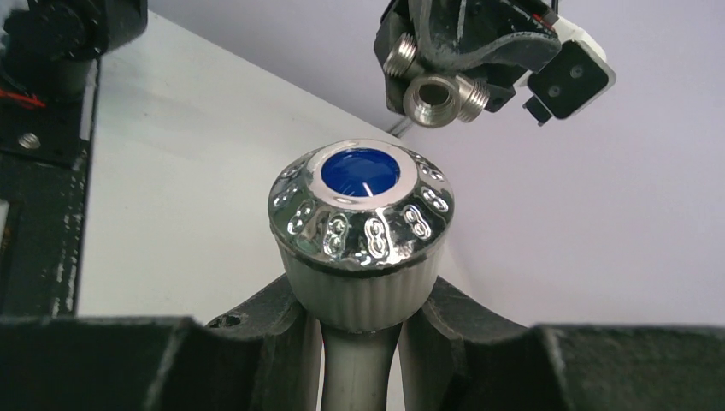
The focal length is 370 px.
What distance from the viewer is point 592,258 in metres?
0.697

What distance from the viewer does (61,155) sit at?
346 millimetres

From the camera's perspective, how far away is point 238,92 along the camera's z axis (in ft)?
2.034

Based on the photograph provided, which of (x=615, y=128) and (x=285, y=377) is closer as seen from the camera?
(x=285, y=377)

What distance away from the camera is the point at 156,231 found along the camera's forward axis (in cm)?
38.2

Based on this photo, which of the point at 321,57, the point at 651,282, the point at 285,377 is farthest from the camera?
the point at 321,57

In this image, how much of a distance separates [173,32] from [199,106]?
15.8cm

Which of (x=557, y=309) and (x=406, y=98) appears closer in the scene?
(x=406, y=98)

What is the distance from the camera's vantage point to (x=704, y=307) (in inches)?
22.91

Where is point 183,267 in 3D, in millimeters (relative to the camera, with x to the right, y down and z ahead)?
(-189, 64, 380)

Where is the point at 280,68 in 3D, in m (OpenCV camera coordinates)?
(-0.185, -0.298, 0.802)

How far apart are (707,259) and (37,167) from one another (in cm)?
89.4

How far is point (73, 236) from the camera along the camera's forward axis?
32.2 centimetres

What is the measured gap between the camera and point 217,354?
3.9cm

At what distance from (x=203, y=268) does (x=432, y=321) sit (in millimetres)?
375

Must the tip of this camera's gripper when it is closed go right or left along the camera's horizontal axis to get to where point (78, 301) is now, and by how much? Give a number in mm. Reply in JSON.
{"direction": "left", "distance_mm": 235}

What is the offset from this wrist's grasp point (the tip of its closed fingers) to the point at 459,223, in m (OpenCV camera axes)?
(0.230, 0.027, 0.748)

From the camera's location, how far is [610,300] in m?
0.666

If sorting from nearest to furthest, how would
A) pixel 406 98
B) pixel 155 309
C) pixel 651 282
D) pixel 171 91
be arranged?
pixel 406 98 → pixel 155 309 → pixel 171 91 → pixel 651 282

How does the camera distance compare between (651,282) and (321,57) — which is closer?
(651,282)

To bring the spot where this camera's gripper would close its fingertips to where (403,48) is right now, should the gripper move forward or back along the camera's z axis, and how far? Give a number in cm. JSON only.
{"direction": "forward", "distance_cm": 2.3}

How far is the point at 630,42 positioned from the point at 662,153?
236 mm

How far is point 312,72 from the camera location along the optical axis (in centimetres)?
83.4

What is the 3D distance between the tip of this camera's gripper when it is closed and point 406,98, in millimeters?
74

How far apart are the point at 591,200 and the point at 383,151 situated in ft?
2.536

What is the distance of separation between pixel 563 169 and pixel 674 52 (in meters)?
0.270

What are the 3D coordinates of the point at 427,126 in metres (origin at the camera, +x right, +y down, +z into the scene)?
(0.030, -0.039, 0.180)
